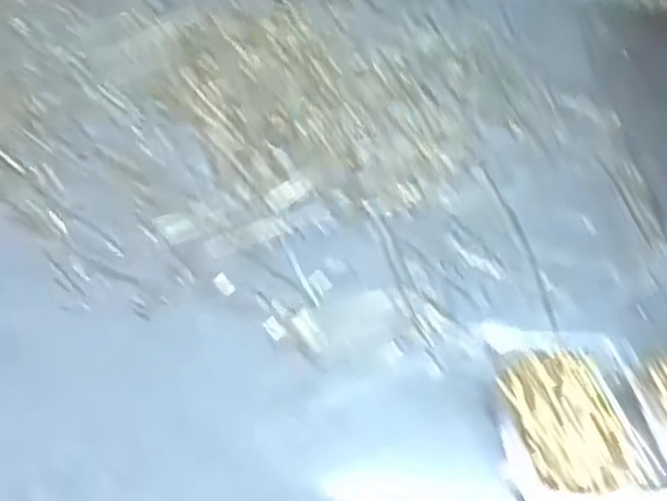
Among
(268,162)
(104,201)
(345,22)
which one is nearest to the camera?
(104,201)

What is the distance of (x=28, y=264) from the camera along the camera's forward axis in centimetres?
40.5

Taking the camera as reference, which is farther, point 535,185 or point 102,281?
point 535,185

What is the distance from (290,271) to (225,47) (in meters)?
0.210

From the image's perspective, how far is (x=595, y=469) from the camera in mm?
378

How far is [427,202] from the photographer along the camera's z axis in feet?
1.638

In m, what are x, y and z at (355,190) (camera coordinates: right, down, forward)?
(0.011, -0.034, 0.493)

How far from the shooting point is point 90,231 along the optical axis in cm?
43.4

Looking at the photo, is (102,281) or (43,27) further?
(43,27)

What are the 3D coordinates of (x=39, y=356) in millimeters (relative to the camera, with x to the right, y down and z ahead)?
(-131, 47, 375)

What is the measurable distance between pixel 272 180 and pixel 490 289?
13.1cm

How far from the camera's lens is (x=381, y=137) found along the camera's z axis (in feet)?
1.763

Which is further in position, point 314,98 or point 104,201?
point 314,98

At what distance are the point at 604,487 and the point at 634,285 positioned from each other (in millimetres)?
142

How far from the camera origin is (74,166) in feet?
1.554

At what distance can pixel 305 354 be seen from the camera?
405 mm

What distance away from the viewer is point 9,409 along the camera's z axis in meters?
0.356

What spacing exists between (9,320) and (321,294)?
150mm

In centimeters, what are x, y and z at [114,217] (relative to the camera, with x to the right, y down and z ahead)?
(-11.4, -1.7, 44.2)

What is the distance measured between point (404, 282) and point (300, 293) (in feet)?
0.179

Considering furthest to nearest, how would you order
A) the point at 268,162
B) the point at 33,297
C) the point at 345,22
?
1. the point at 345,22
2. the point at 268,162
3. the point at 33,297

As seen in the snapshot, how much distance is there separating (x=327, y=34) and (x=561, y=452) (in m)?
0.338

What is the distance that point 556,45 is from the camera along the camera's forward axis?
0.657 m
